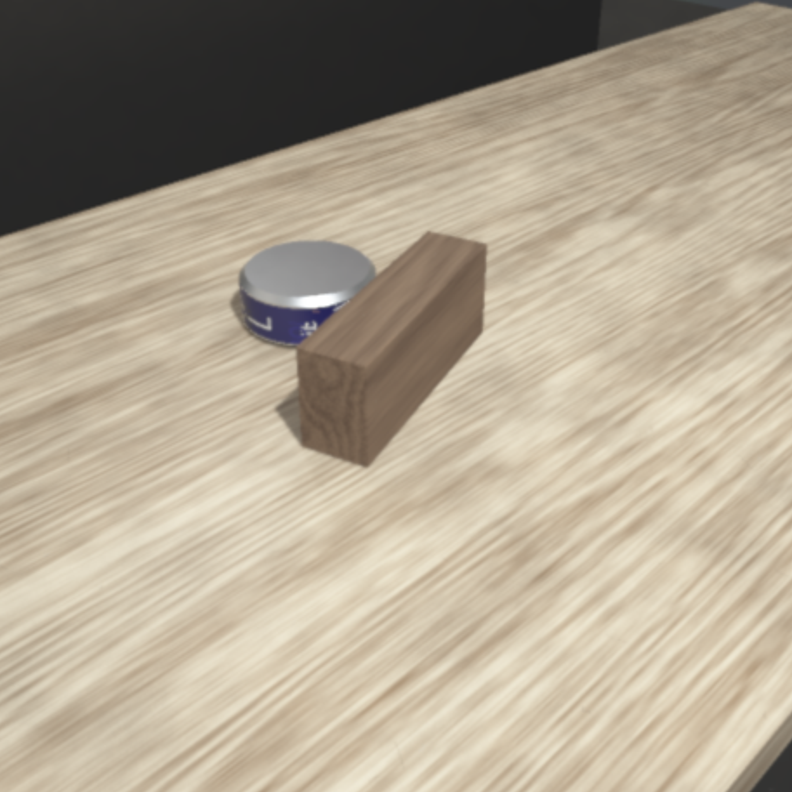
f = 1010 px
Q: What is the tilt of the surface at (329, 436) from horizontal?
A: 90 deg
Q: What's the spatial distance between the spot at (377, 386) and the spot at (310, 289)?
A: 12.3 centimetres
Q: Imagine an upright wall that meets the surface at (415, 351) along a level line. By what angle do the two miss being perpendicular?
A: 90 deg
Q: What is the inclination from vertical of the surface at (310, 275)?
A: 90 deg
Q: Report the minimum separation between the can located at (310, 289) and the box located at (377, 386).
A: 2.5 centimetres
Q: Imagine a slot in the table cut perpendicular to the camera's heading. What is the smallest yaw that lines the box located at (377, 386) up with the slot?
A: 63 deg
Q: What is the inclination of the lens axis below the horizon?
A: 35 deg
